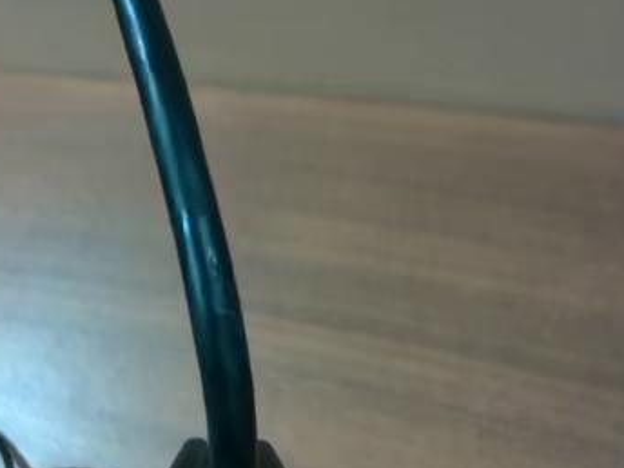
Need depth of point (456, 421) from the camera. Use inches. 14.3
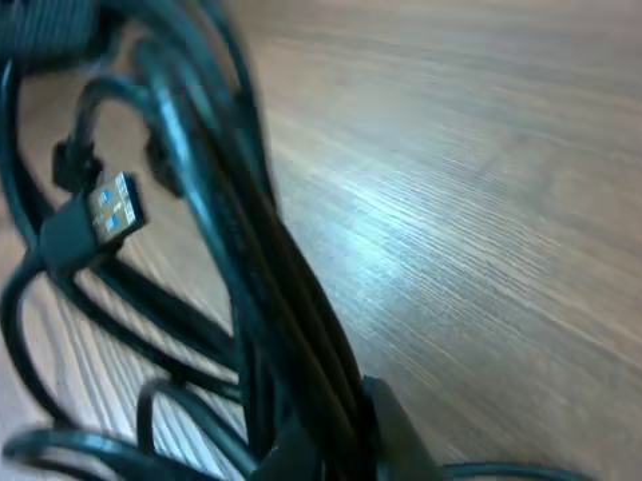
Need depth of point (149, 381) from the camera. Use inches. 11.5
